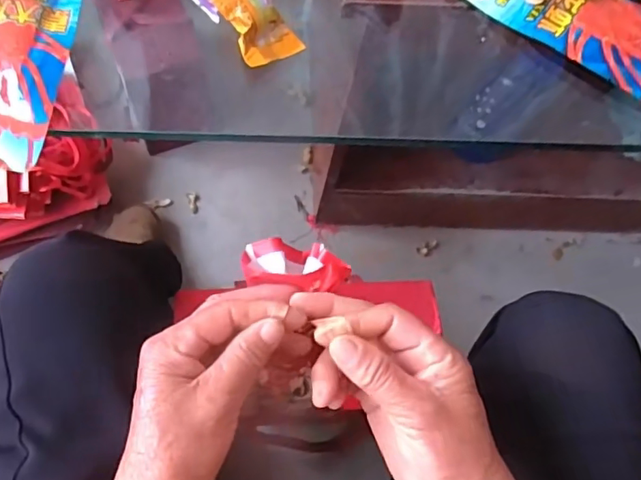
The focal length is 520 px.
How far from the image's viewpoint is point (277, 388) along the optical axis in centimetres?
37.2

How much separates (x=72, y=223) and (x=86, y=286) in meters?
0.523

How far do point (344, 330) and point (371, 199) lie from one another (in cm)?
52.4

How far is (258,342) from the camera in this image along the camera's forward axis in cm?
28.5

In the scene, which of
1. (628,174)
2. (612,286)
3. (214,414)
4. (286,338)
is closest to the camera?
(214,414)

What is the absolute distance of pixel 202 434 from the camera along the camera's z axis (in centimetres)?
24.8

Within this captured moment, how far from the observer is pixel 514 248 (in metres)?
0.882

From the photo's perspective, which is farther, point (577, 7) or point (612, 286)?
point (612, 286)

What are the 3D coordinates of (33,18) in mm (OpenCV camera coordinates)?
(-202, -156, 347)

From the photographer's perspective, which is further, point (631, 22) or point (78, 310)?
point (631, 22)

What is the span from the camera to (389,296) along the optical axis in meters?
0.539

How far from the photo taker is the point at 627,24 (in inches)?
16.01

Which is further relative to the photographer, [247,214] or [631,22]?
[247,214]

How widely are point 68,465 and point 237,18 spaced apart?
30.5 cm

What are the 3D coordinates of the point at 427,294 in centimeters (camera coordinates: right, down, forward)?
(10.4, 5.4, 53.0)

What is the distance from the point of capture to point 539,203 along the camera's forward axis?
2.775 ft

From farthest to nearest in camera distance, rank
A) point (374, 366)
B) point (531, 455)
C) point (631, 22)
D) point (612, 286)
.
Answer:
point (612, 286) → point (631, 22) → point (531, 455) → point (374, 366)

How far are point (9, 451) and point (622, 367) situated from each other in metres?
0.391

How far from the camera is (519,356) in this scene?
40.5 cm

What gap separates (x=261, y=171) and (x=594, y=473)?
648 mm

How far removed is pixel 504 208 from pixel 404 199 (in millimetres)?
171

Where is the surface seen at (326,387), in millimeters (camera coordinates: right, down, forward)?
(2, 83, 292)

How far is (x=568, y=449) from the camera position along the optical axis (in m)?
0.360
